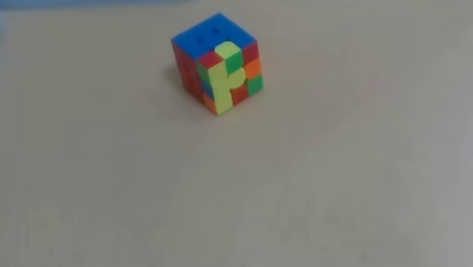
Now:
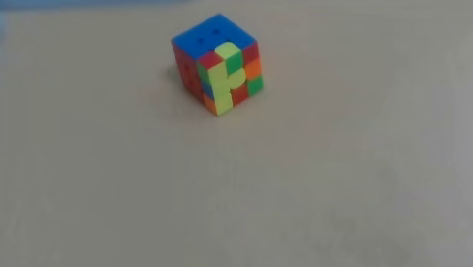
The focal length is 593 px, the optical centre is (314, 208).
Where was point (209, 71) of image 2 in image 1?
[209, 70]
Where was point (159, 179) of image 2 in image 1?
[159, 178]
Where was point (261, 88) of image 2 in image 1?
[261, 88]
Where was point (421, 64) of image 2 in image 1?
[421, 64]
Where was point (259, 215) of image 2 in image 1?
[259, 215]
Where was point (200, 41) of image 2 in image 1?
[199, 40]
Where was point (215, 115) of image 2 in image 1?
[215, 114]
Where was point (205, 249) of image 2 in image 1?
[205, 249]
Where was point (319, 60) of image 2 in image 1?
[319, 60]
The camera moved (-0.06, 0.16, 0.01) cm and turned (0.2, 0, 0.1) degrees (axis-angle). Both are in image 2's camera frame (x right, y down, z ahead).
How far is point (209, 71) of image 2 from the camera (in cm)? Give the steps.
Match in image 1: (209, 70)
Lens distortion: small
With the camera's turn undone = (209, 70) rotated by (-0.2, 0, -0.1) degrees = (209, 72)
Disparity in y = 72 − 71 = 1 px, too small to triangulate
Estimated depth ≈ 52.6 cm
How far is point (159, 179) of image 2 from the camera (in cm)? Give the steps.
Match in image 1: (159, 178)
Lens distortion: small
With the camera's turn undone = (159, 178) rotated by (-0.2, 0, -0.1) degrees = (159, 180)
Disparity in y = 180 − 179 = 1 px, too small to triangulate
Estimated depth ≈ 51.2 cm
